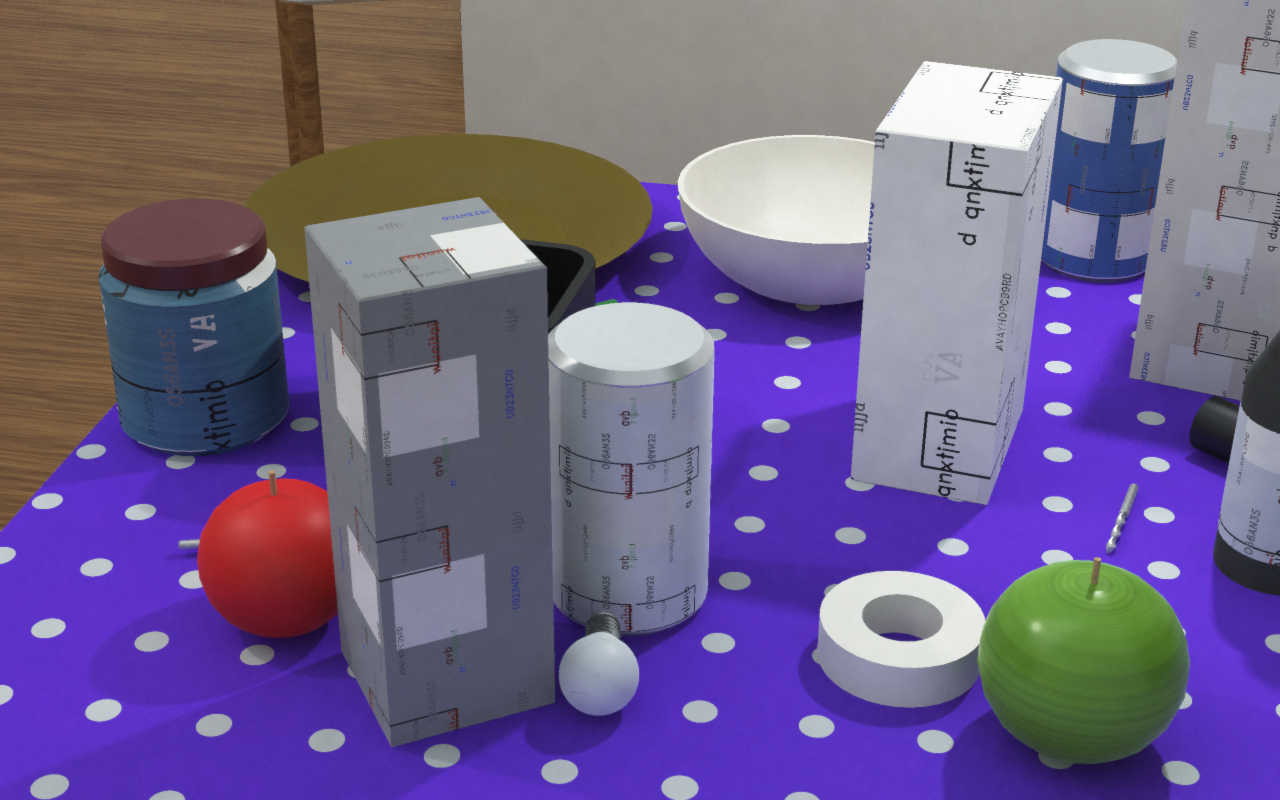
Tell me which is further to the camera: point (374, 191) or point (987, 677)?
point (374, 191)

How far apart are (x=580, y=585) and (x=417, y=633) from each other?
0.303 ft

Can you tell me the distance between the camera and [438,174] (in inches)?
45.84

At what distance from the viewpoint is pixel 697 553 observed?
0.76 metres

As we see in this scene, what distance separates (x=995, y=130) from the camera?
78.9 cm

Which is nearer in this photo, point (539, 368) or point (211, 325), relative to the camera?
point (539, 368)

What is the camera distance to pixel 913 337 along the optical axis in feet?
2.71

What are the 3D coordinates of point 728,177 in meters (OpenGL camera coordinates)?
(0.051, 0.128, -1.087)

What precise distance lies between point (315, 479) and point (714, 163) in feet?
1.08

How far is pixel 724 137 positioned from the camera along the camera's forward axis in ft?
4.97

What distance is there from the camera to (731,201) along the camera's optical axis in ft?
3.57

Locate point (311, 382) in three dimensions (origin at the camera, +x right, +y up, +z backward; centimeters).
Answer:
(-16.5, 0.9, -95.2)

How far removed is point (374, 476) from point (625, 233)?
0.44m

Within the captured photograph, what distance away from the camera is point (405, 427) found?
64.3 cm

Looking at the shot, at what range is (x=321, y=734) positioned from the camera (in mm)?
711

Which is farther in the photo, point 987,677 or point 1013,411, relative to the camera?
point 1013,411

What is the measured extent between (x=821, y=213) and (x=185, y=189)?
1827 millimetres
